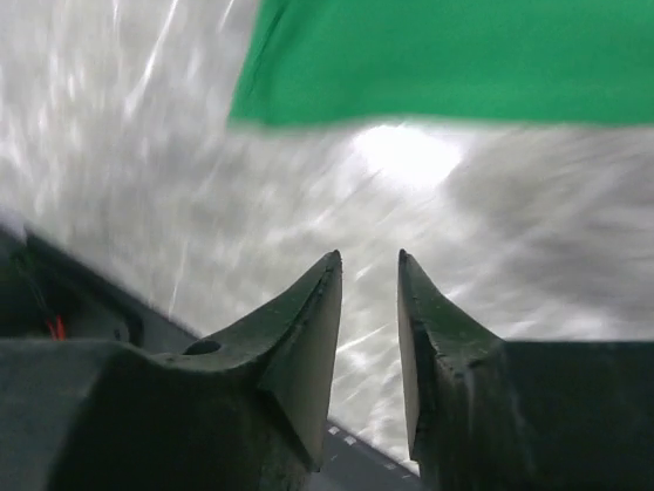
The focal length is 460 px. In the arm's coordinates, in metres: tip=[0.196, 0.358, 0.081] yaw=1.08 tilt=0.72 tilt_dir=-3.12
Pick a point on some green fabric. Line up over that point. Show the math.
Green fabric: pixel (605, 27)
Spot straight below the gripper: (434, 212)
Offset right in the image: about 0.063 m
Offset up in the image: about 0.076 m
Image right, in the arm's axes = (cos(yaw), sin(yaw)) = (cos(1.08), sin(1.08)) = (0.471, 0.882)
Image up, in the arm's axes = (-sin(yaw), cos(yaw)) = (-0.882, 0.471)
Move = offset right * image right + offset up * image up = 0.063 * (0.471, 0.882) + 0.076 * (-0.882, 0.471) = (-0.037, 0.091) m
Target = tip + move = (0.196, 0.358) + (-0.037, 0.091) = (0.159, 0.449) m
Length of the move = sqrt((-0.037)^2 + 0.091^2) = 0.098 m
Already lined up (within 0.02 m)? 0.098 >= 0.02, so no
